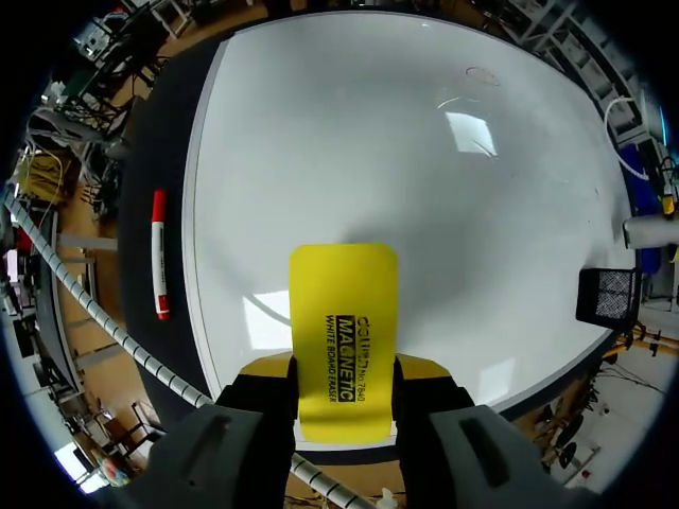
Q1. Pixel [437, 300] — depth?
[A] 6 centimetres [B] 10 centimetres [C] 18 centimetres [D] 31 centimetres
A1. C

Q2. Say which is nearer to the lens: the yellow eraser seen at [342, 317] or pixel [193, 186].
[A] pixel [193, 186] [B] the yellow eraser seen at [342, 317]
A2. B

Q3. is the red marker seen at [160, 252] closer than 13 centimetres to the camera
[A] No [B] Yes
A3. A

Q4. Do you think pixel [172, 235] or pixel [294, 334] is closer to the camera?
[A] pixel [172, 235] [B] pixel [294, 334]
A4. B

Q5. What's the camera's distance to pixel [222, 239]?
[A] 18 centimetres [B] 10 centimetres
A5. A

